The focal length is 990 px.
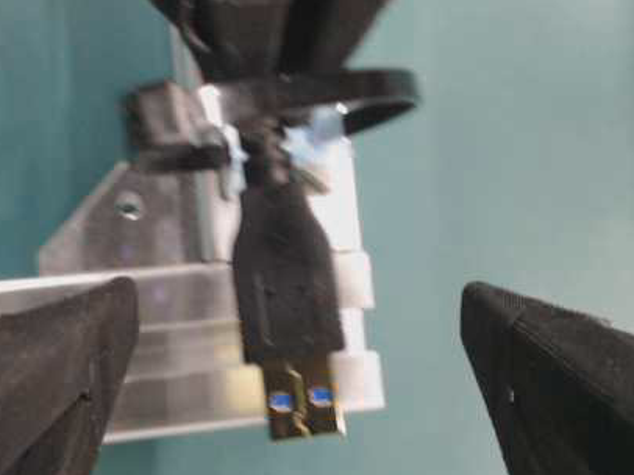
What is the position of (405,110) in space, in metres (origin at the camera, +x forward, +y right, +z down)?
(0.163, 0.014, -0.021)

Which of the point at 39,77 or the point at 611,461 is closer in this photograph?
the point at 611,461

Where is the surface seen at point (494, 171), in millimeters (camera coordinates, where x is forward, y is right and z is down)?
(228, 40, -15)

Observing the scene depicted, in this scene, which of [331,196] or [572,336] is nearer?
[572,336]

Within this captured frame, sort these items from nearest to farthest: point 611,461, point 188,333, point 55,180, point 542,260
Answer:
point 611,461
point 188,333
point 55,180
point 542,260

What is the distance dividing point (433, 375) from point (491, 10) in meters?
0.084

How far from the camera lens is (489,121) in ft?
0.750

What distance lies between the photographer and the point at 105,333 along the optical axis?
0.136 meters

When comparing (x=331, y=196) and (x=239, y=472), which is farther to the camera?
(x=239, y=472)

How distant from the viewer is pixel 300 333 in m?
0.153

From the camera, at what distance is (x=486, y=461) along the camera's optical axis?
0.729ft

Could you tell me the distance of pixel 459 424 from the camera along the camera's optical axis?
0.222 metres

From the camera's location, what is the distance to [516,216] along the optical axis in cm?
22.8

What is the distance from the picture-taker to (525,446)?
0.138 metres

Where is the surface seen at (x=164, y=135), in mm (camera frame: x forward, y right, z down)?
(115, -18, -12)

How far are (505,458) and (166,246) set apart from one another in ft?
0.250

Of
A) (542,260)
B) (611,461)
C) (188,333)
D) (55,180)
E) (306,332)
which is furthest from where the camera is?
(542,260)

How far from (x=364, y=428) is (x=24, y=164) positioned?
3.62 inches

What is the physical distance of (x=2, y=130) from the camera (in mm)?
203

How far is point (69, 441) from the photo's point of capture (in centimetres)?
12.1

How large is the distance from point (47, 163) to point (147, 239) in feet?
0.112

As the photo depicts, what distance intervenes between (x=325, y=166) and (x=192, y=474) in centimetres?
7.3

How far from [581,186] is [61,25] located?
122 mm
